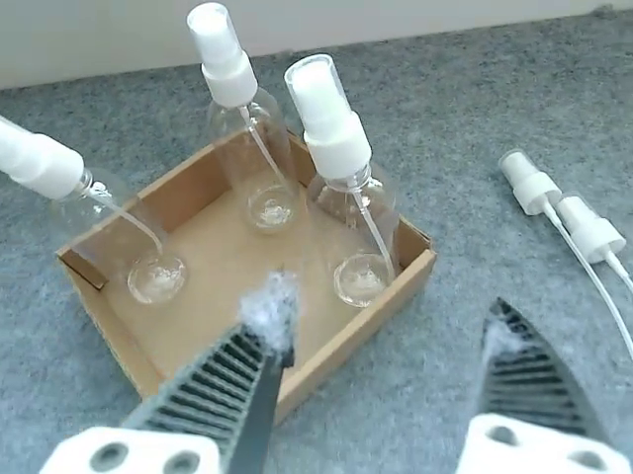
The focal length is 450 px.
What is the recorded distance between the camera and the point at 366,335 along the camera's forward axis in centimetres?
23.4

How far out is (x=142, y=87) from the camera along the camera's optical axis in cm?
39.3

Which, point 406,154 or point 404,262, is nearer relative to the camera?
point 404,262

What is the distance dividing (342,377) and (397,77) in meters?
0.238

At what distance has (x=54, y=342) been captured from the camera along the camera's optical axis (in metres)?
0.275

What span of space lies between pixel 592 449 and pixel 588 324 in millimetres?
198

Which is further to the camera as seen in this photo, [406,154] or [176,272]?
[406,154]

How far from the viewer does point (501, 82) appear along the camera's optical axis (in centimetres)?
33.6

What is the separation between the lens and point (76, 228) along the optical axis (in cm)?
20.9

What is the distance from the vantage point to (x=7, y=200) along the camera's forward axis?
0.344 m

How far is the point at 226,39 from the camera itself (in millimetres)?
186

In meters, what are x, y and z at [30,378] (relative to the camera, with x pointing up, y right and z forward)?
(-0.084, -0.170, 0.265)

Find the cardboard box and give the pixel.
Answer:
(351,320)

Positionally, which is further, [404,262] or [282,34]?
[282,34]

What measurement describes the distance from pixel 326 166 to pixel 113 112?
287 mm

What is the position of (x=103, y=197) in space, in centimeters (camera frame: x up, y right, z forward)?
(1.8, -9.7, 20.4)

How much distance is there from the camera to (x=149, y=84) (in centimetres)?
39.4

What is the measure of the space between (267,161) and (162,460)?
0.648 feet
